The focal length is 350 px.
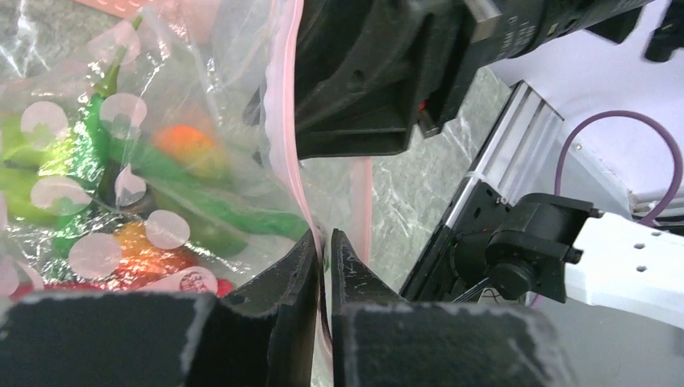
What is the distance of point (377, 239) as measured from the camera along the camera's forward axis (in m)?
0.39

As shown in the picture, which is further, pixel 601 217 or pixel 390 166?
pixel 390 166

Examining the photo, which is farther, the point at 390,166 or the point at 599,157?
the point at 599,157

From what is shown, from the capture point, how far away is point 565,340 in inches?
17.75

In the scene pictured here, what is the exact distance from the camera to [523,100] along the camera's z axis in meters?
0.51

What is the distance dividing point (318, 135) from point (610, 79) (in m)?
0.47

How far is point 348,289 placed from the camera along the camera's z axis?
0.08 m

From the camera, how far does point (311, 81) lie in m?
0.17

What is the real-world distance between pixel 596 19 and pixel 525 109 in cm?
39.4

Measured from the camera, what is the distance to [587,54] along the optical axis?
0.44 metres

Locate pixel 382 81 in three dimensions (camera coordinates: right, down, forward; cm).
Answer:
(1.6, -4.4, 13.3)

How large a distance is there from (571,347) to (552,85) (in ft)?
1.20

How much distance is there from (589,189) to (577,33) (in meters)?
0.23

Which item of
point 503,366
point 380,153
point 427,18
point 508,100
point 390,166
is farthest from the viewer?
point 508,100

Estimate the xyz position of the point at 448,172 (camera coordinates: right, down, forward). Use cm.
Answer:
(13.5, -2.9, 43.8)

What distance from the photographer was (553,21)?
0.14m

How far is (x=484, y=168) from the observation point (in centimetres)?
45.8

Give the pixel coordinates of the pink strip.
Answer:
(285, 145)
